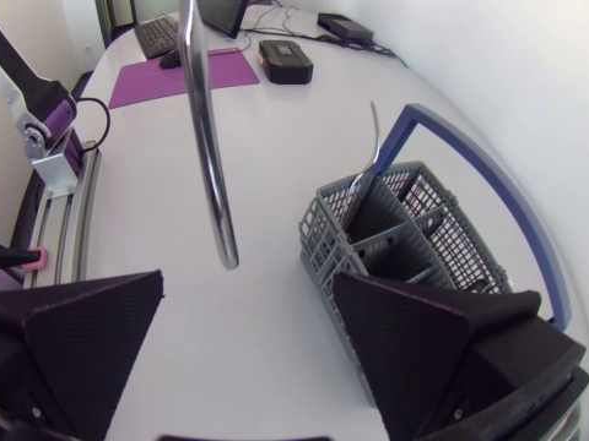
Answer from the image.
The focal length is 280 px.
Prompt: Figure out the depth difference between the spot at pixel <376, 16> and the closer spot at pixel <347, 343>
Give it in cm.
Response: By about 56 centimetres.

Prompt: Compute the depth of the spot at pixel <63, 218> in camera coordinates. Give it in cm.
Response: Looks like 27 centimetres.

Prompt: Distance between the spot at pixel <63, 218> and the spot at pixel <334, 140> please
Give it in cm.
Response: Looks like 45 centimetres.

